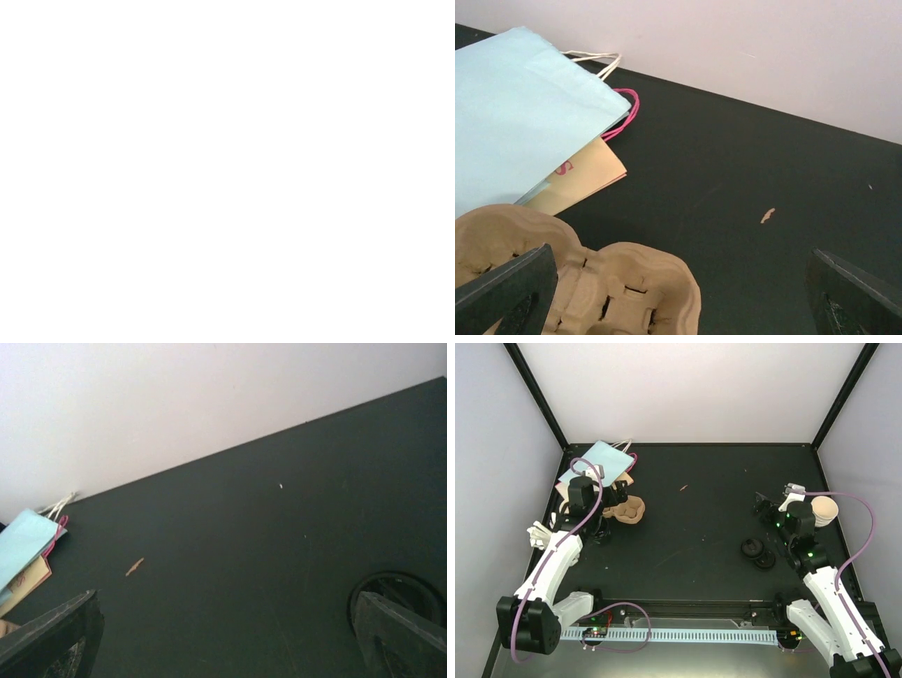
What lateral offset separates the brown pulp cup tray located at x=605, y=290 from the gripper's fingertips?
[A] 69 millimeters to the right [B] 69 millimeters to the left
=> B
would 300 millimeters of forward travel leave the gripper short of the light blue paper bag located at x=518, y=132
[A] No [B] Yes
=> A
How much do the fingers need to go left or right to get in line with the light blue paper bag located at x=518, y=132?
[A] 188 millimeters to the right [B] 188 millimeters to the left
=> B
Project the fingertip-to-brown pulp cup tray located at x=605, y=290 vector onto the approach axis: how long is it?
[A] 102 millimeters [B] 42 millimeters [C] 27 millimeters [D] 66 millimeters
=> A
